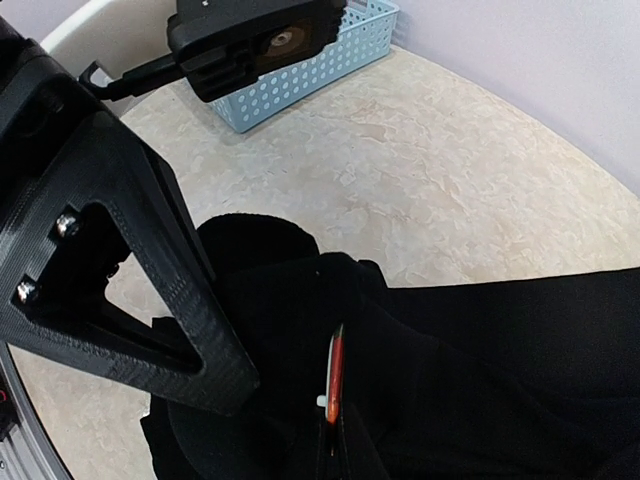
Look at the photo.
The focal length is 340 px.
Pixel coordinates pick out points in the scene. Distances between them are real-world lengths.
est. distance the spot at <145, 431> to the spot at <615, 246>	52.9 cm
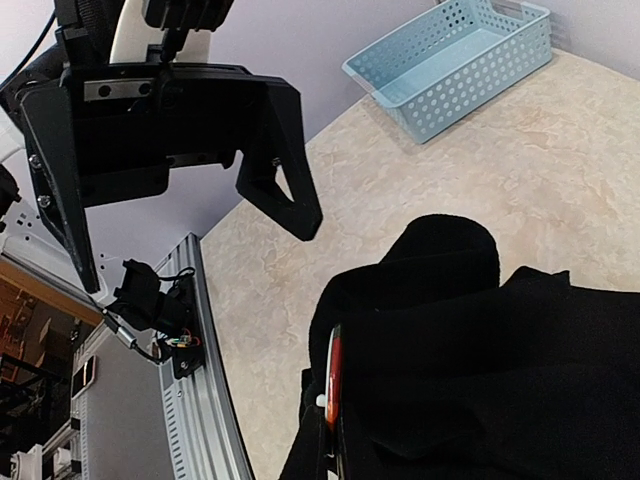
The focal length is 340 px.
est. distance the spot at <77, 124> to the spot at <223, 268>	45.4 cm
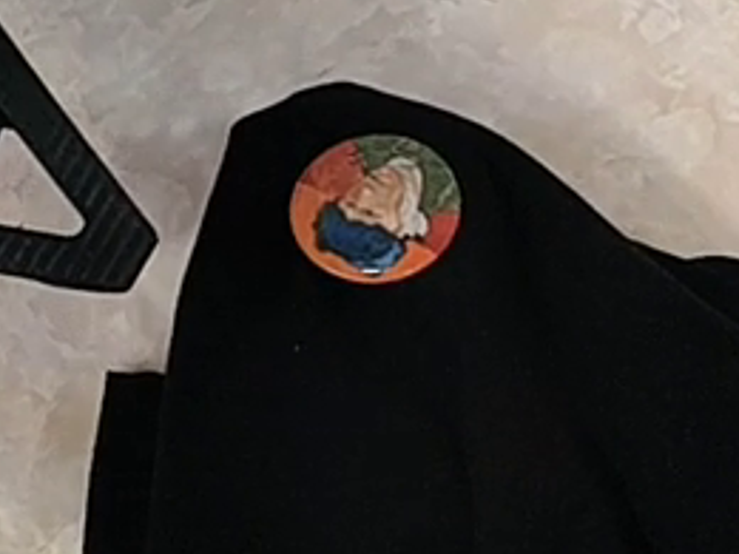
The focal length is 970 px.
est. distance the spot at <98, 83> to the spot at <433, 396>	23.3 cm
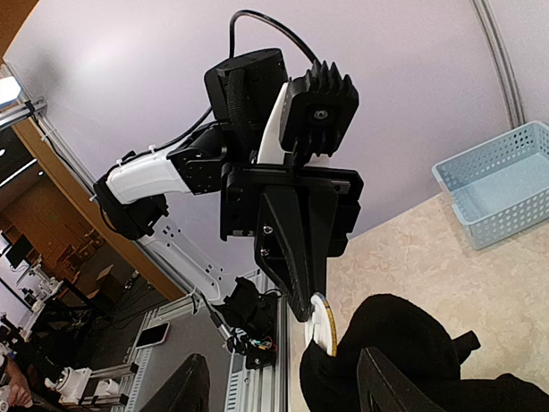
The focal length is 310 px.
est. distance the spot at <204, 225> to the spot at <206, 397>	69.3 cm
